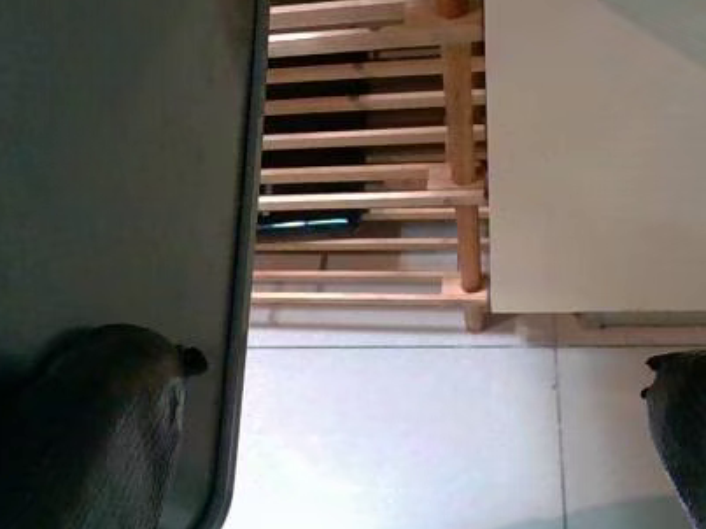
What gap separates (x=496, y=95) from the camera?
1.559 feet

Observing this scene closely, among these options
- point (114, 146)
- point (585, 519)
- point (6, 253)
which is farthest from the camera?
point (585, 519)

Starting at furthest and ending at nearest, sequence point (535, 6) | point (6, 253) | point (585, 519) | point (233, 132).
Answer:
point (585, 519), point (535, 6), point (233, 132), point (6, 253)

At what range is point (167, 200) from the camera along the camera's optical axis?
0.437 ft

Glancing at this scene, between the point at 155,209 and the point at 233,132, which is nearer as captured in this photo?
the point at 155,209

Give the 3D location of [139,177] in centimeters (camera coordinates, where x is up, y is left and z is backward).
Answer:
(1.5, 3.7, -12.3)

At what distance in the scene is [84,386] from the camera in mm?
79

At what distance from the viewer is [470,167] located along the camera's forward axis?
571 mm

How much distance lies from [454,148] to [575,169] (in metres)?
0.095

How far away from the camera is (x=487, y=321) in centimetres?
76.0

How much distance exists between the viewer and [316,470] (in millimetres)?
732

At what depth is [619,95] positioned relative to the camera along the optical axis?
45.4 cm

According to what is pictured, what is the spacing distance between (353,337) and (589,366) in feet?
0.836

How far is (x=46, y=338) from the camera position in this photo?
0.092 m

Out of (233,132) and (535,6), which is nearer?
(233,132)

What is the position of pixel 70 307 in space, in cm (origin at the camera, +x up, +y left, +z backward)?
(-0.6, 3.9, -9.8)

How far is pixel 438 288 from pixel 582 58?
1.300 feet

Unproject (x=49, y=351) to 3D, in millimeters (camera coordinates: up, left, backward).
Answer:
(-11, 39, -92)

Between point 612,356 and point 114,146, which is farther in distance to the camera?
point 612,356

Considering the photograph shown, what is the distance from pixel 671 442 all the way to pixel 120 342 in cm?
7.5

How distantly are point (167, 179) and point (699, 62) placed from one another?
0.390 metres

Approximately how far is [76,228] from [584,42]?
1.281 ft

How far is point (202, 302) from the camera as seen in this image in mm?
143
